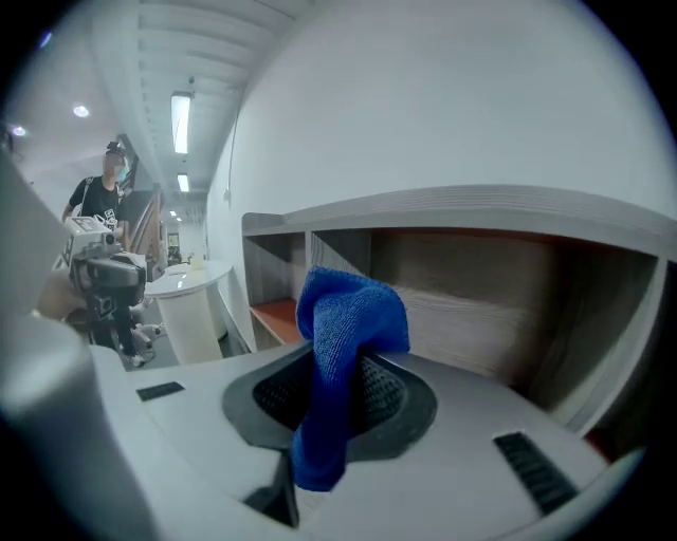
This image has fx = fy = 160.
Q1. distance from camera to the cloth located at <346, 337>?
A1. approximately 8.6 cm

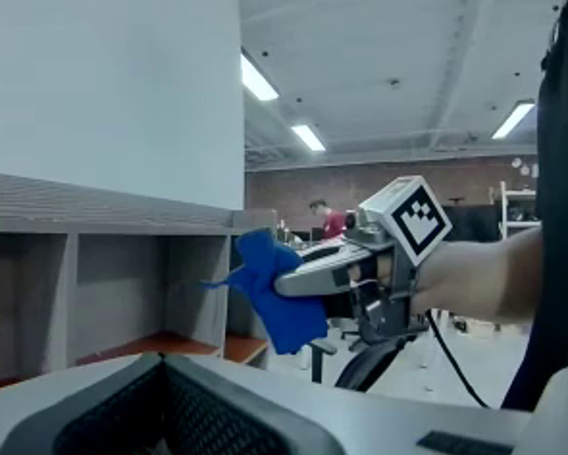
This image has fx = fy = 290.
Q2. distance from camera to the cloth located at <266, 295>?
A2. approximately 31.4 cm

